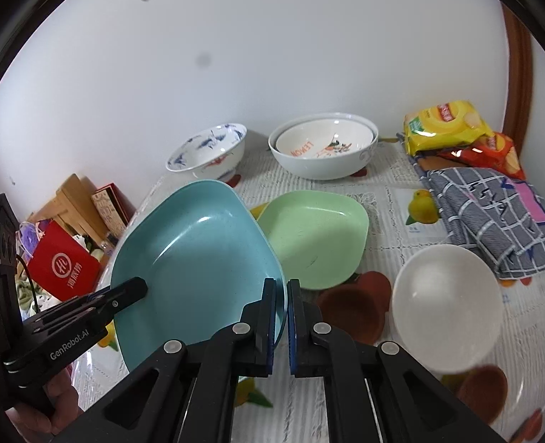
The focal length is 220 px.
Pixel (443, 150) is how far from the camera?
30.8 cm

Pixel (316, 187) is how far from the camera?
35.6 cm

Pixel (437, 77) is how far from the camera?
29.2 cm

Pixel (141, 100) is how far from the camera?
43.5 cm

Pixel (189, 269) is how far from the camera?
15.1 cm

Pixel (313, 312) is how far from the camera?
8.3 cm

